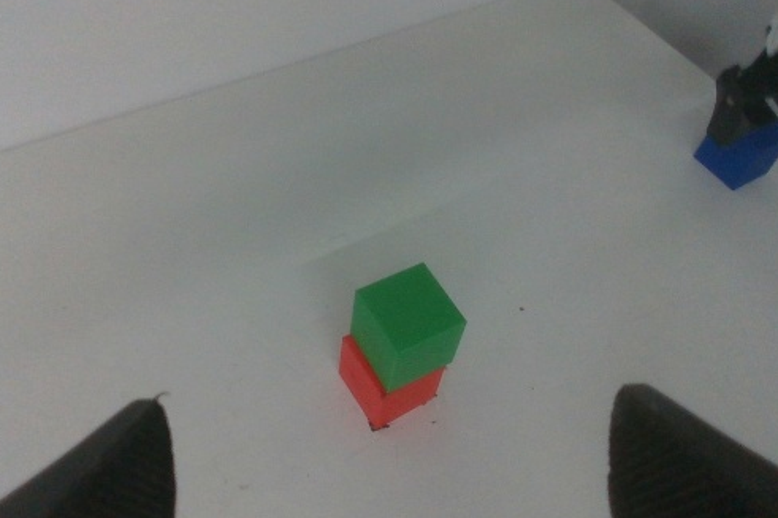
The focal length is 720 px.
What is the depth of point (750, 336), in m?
0.568
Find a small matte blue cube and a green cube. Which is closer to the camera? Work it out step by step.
Small matte blue cube: at (740, 162), depth ≈ 64.7 cm
Green cube: at (409, 322), depth ≈ 42.3 cm
Comparison: 42.3 < 64.7
Closer to the camera: green cube
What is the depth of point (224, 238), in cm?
59.2
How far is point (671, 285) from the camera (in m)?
0.590
